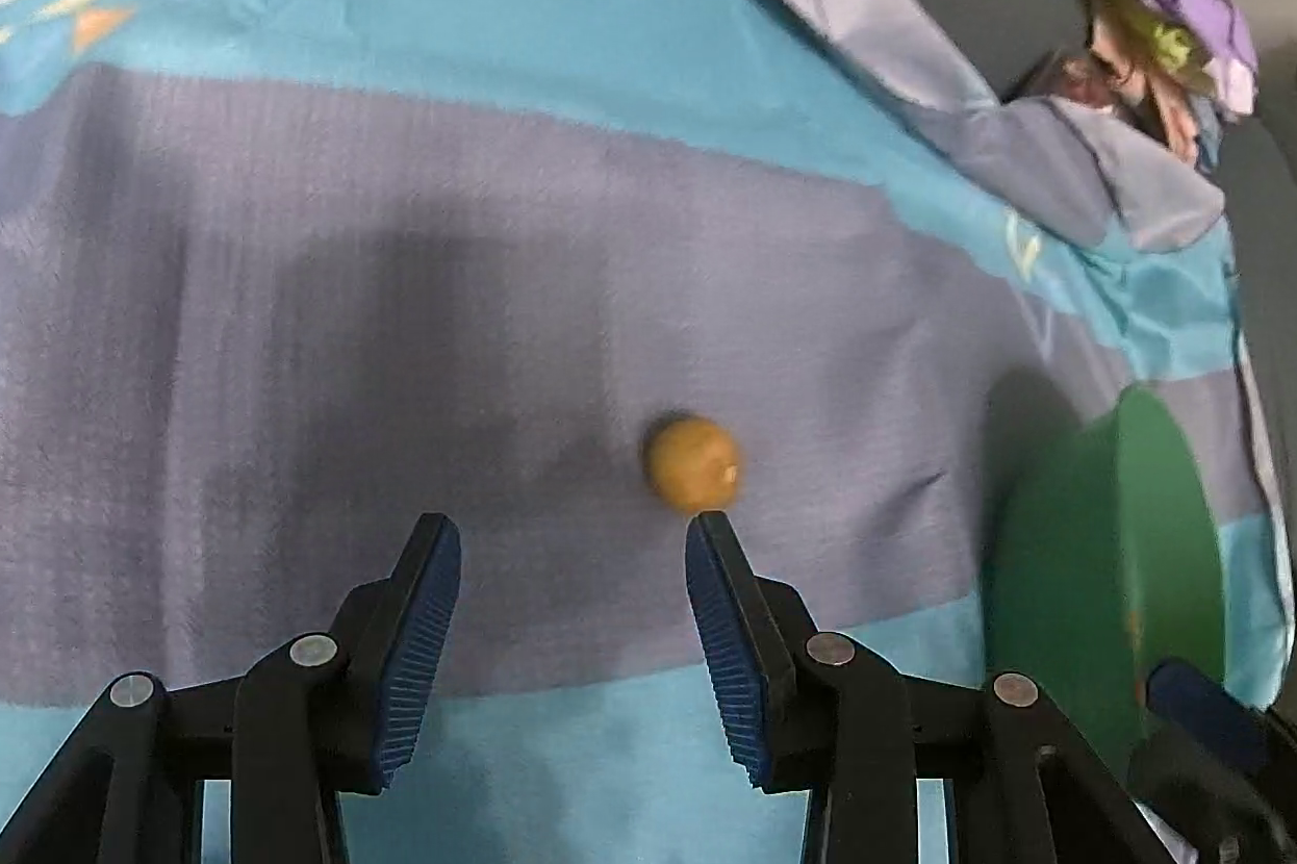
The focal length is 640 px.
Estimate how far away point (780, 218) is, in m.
0.219
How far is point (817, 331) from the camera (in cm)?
21.6
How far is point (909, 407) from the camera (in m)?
0.203
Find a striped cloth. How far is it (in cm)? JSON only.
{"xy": [275, 296], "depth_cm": 15.6}
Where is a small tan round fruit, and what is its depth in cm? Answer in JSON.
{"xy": [689, 462], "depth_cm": 17.0}
